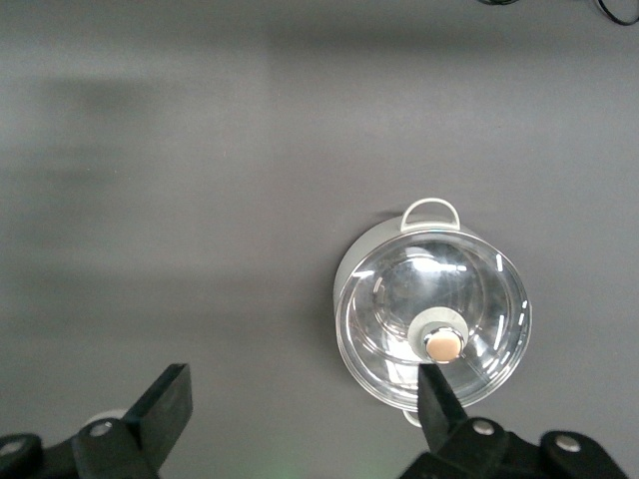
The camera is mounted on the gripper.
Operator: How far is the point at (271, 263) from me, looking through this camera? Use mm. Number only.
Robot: 601
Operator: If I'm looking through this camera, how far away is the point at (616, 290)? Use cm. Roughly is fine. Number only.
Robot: 59
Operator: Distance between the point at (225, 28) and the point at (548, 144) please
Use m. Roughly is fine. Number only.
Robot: 0.49
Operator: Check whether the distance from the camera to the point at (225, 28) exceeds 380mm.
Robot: yep
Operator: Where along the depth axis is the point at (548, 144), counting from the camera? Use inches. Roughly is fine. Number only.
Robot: 22
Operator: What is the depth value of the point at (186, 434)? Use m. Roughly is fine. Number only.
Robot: 0.66
